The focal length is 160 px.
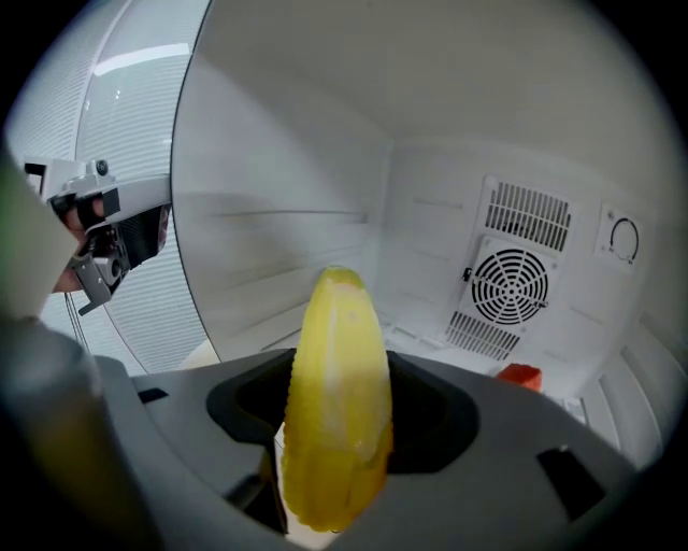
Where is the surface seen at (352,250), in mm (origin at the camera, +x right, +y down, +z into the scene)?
(9, -28, 195)

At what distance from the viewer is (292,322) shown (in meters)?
0.160

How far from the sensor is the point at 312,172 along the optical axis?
0.393 feet

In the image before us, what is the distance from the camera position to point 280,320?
146mm

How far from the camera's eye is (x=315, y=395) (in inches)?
2.50

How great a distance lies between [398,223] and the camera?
0.637ft

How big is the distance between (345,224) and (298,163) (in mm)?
80

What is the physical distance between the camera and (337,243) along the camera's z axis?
172mm

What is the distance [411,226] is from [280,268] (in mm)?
155

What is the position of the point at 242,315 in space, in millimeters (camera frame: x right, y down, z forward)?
(-82, 34, 116)

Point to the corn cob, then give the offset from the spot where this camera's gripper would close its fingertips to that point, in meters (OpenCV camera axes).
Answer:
(335, 398), offset (0.003, 0.004, -0.044)

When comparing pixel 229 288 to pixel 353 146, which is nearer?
pixel 229 288

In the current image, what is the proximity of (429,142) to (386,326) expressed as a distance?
10.01 inches

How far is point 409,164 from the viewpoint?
0.162 m

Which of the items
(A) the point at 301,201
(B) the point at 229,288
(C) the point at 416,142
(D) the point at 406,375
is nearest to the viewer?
(D) the point at 406,375

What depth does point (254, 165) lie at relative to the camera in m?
0.086

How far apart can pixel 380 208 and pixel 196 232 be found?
0.192 m

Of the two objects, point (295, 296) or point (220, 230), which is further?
point (295, 296)
